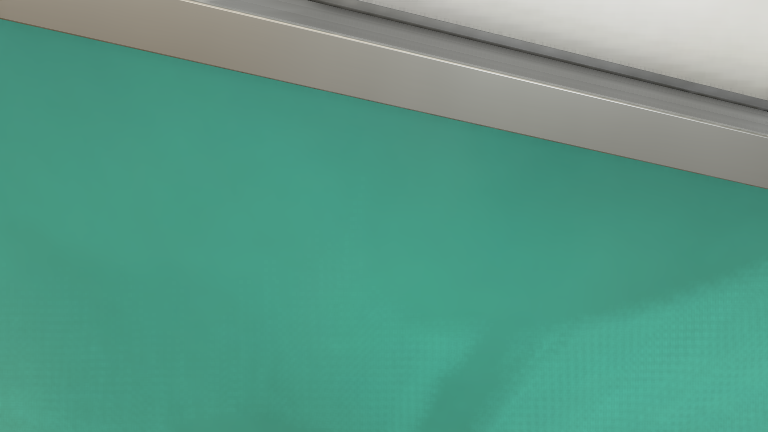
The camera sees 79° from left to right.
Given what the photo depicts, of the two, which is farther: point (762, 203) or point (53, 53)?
point (762, 203)

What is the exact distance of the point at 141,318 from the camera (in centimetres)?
40.3

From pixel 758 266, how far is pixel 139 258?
0.460 meters

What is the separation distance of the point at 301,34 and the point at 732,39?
0.666 ft

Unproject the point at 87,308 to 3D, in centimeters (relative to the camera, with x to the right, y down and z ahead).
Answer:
(-25.2, 7.9, 39.7)

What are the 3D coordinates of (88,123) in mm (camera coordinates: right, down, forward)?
(-182, -57, 288)

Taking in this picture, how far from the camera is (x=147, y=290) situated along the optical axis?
14.98 inches

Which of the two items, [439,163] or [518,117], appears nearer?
[518,117]

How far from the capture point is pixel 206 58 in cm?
17.0

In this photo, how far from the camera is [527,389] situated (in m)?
0.449

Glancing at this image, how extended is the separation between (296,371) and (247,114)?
0.265 m

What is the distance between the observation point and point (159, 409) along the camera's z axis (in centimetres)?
49.7

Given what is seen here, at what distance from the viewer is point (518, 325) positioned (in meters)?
0.391

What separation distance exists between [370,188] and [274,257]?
98 millimetres

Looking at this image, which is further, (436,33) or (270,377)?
(270,377)

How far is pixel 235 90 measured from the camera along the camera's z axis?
0.889 ft

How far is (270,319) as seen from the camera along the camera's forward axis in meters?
0.398

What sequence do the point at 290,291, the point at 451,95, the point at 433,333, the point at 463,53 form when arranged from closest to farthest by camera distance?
1. the point at 451,95
2. the point at 463,53
3. the point at 290,291
4. the point at 433,333

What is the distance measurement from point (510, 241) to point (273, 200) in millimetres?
169

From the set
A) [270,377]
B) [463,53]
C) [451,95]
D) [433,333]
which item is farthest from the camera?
[270,377]

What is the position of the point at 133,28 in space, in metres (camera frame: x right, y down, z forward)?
(-0.088, -0.066, 0.164)

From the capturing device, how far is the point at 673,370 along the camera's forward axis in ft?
1.385

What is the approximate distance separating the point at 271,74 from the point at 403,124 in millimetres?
120
